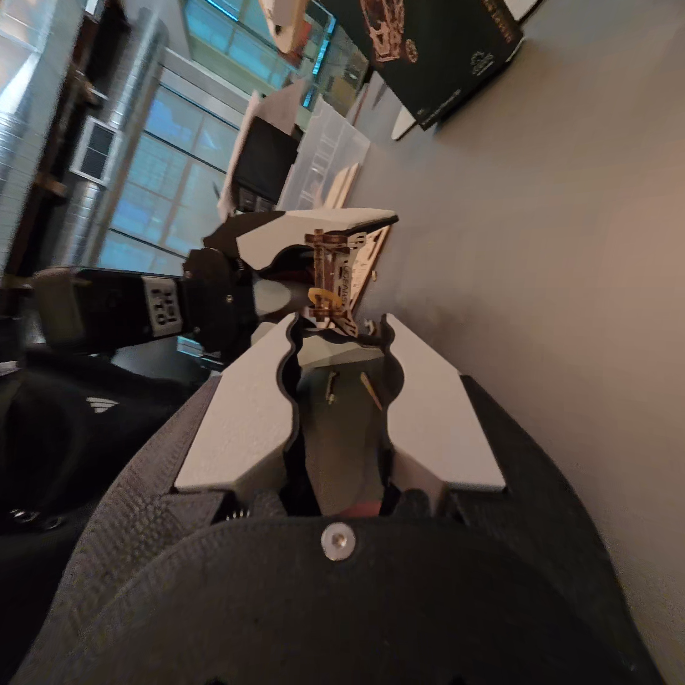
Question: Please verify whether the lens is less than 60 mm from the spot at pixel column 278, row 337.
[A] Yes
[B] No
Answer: B

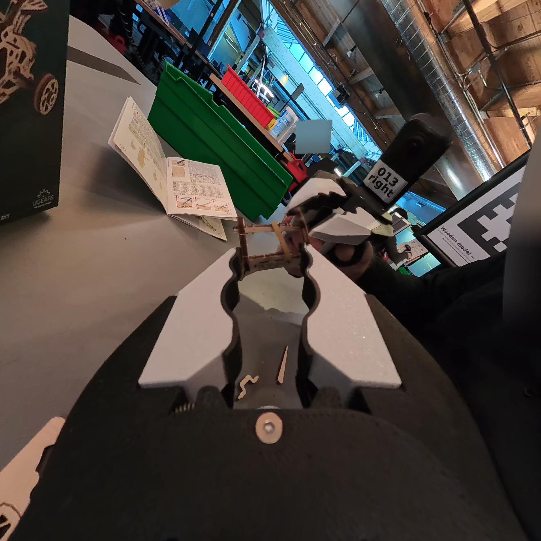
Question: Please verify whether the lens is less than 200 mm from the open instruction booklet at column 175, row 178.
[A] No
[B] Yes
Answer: A

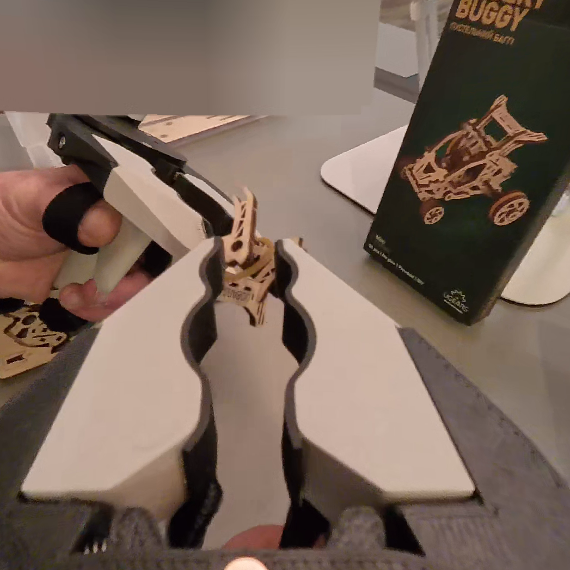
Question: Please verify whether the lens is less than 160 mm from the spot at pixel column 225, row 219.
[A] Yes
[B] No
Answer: B

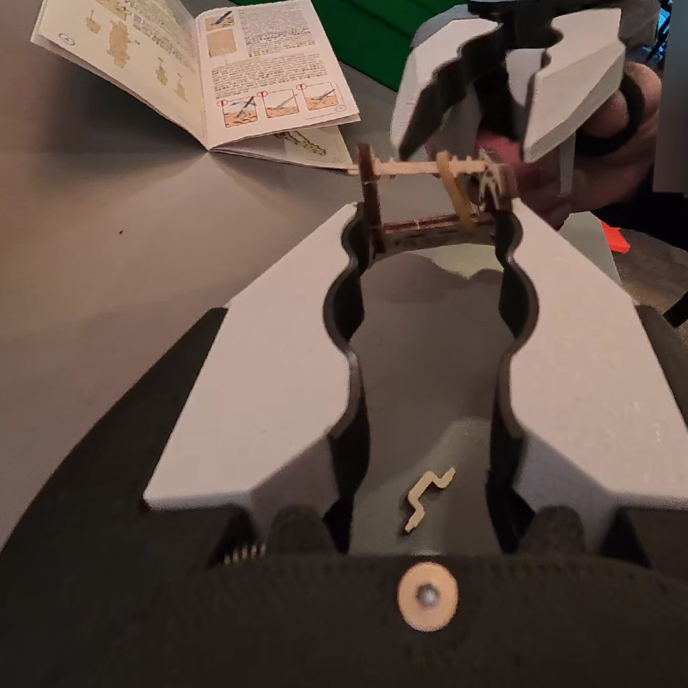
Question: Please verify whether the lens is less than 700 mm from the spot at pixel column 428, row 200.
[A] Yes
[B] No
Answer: A

